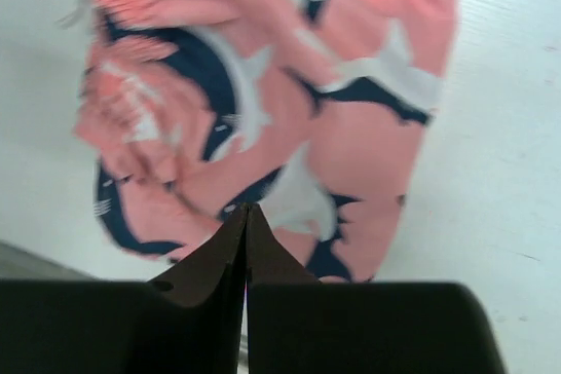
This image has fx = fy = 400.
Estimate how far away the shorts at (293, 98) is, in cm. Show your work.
Actual size ≈ 27.1 cm
Opposite edges: (80, 98), (439, 98)
Apparent size = 439 - 80 = 359 px
Depth = focal length × actual size / apparent size = 400 × 27.1 / 359 = 30.2 cm
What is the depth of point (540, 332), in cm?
30.5
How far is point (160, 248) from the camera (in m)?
0.347
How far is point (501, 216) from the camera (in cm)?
28.8
